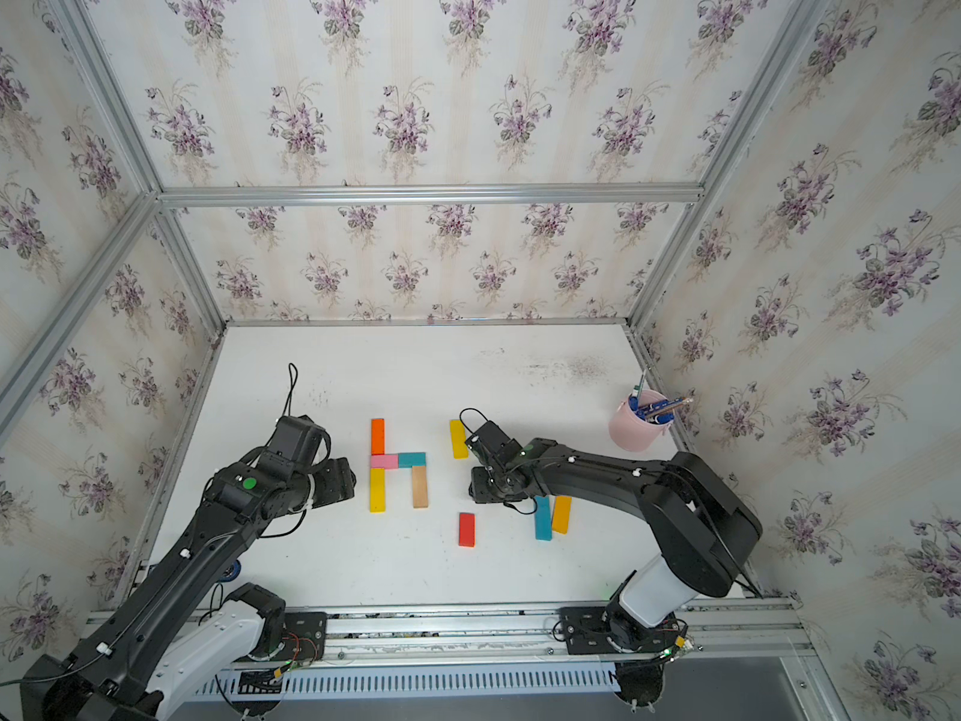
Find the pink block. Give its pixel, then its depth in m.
(376, 459), 0.963 m
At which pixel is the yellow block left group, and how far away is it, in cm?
(378, 476), 93.3 cm
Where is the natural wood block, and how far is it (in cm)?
(420, 479), 92.5 cm
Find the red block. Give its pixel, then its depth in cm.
(466, 521), 86.9 cm
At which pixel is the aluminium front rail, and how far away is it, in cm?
(722, 629), 77.2 cm
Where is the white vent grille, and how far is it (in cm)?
(214, 683), 70.3 cm
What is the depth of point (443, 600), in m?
0.786
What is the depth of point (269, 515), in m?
0.523
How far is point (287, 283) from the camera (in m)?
1.169
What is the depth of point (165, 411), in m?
1.018
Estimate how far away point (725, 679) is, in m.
0.715
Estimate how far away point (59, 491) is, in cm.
71.8
